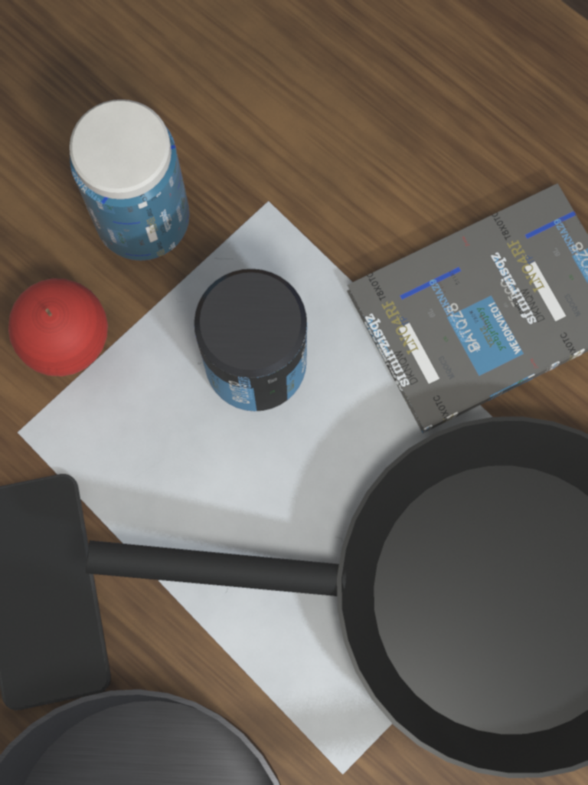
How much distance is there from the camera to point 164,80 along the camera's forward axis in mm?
1035

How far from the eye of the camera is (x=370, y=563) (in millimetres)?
937

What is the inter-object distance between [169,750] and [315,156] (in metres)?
0.45

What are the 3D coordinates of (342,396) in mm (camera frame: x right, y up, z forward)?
(35, -3, 977)

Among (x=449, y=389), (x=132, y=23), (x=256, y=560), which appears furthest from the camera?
(x=132, y=23)

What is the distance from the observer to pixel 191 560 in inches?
34.94

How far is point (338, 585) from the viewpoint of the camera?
901 millimetres

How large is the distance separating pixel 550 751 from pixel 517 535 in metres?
0.15

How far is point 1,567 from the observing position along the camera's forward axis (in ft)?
3.09

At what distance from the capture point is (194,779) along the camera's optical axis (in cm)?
91.2

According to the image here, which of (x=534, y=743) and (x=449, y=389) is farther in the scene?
(x=449, y=389)

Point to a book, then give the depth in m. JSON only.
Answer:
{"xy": [481, 307], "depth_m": 0.976}

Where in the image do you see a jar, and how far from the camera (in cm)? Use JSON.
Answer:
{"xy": [130, 179], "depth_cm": 87.2}

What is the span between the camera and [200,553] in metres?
0.89

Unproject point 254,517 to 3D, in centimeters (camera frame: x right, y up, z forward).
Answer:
(-2.8, -8.8, 95.7)

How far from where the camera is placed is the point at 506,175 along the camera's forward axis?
1.01 metres

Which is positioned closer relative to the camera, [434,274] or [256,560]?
[256,560]

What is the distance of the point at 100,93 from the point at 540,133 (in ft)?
1.11

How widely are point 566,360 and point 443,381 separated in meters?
0.09
